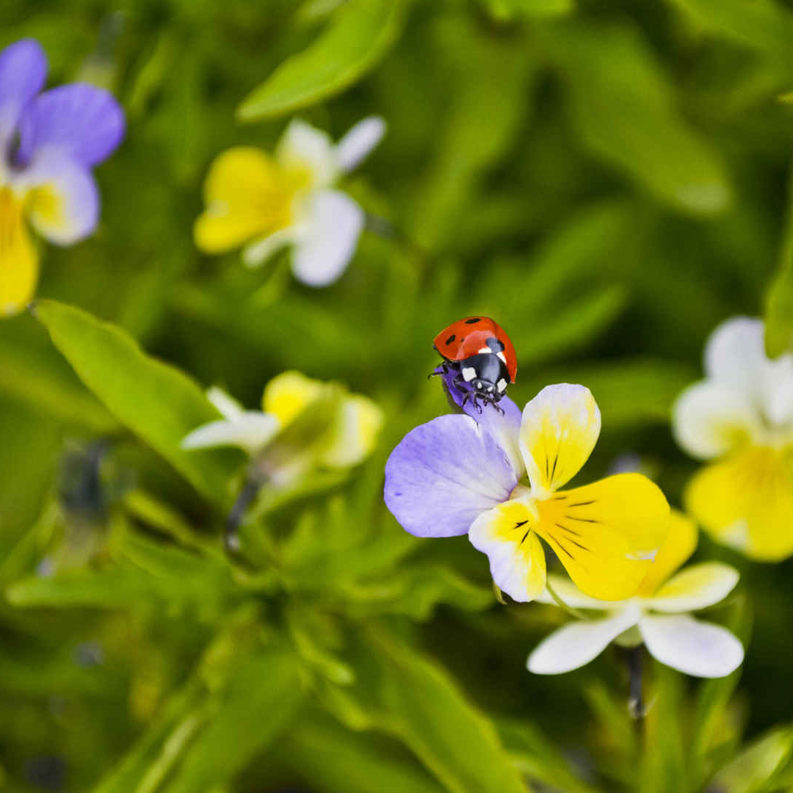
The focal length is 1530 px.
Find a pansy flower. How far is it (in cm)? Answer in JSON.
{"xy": [531, 512], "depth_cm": 9.9}
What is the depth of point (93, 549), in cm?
13.9
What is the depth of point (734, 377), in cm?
13.0
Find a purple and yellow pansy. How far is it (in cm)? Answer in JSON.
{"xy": [11, 179], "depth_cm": 12.9}
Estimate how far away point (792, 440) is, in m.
0.13
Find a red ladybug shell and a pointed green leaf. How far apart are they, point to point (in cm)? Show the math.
Red ladybug shell: pixel (475, 341), depth ≈ 9.8 cm
Pointed green leaf: pixel (142, 395), depth ≈ 11.7 cm
Offset in the image plane ≈ 2.6 cm
Depth offset = 11.7 − 9.8 = 1.9 cm
Straight-line distance = √(offset in the image plane² + depth offset²) = √(2.6² + 1.9²) = 3.2 cm
